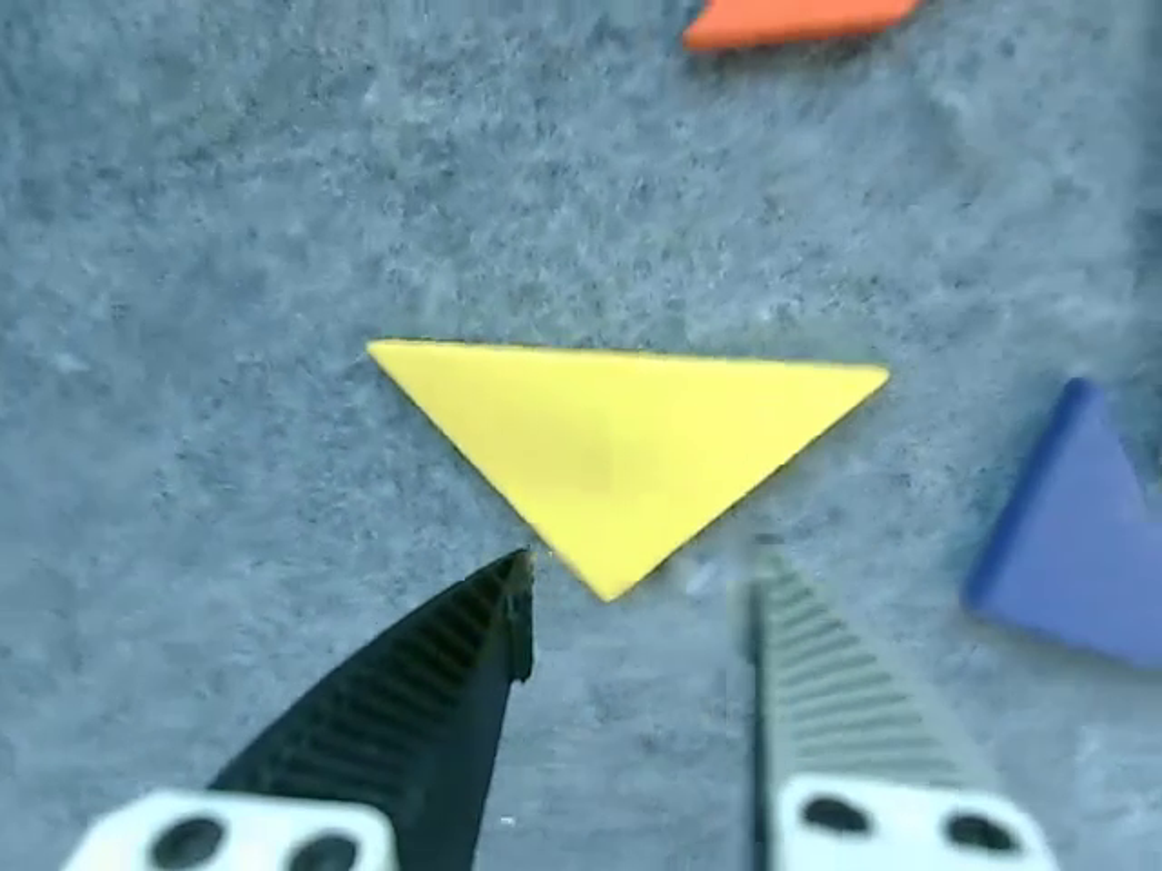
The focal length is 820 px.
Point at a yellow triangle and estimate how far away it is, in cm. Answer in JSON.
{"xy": [620, 452], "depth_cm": 15.8}
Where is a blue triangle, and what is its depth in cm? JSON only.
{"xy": [1066, 570], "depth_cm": 14.9}
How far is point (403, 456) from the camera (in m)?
0.17
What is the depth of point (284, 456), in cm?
17.3
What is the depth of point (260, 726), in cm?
19.3
